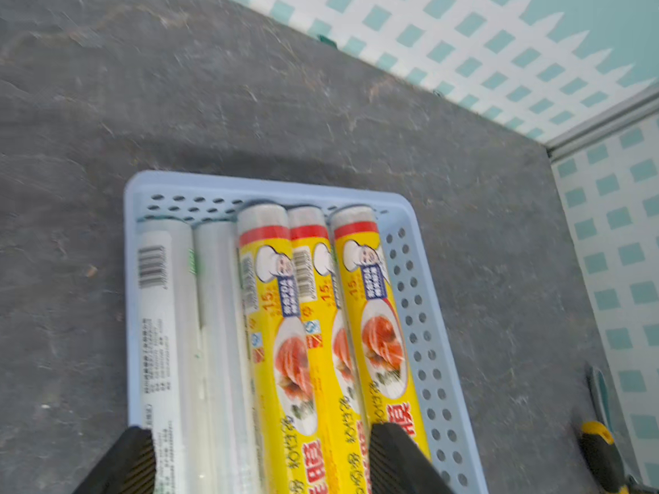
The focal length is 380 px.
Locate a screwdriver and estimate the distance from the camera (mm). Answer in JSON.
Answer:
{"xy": [609, 473], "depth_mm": 524}

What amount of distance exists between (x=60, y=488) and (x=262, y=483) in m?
0.129

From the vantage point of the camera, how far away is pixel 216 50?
0.401 metres

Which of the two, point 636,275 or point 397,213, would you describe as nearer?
point 397,213

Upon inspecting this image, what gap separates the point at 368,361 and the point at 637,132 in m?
0.706

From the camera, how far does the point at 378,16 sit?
52.9cm

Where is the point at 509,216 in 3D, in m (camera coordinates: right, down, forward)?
(0.260, -0.044, 0.636)

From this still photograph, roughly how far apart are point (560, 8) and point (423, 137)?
0.734 feet

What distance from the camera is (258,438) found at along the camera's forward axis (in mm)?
257

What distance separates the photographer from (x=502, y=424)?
1.568 feet

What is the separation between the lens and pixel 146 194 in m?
0.234

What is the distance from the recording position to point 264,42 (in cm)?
44.7

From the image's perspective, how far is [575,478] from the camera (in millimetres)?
519

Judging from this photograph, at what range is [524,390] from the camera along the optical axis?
51.9cm

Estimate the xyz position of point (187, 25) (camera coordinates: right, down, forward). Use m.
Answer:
(-0.155, -0.227, 0.388)

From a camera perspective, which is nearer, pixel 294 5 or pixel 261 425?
pixel 261 425

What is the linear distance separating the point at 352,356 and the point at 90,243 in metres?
0.218

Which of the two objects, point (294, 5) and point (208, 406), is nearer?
point (208, 406)
